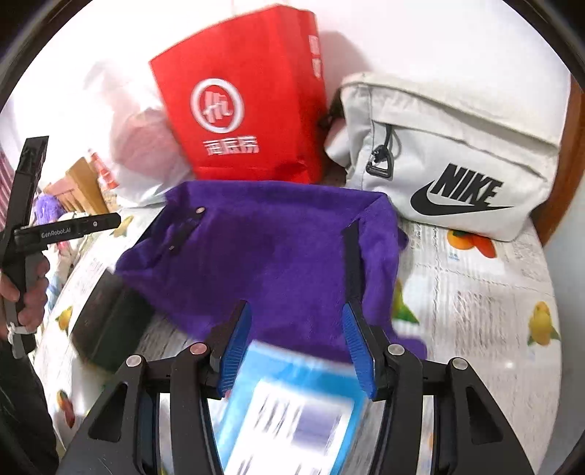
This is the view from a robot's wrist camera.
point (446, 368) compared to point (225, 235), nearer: point (446, 368)
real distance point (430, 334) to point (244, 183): 0.310m
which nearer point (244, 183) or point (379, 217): point (379, 217)
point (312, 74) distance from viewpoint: 0.230m
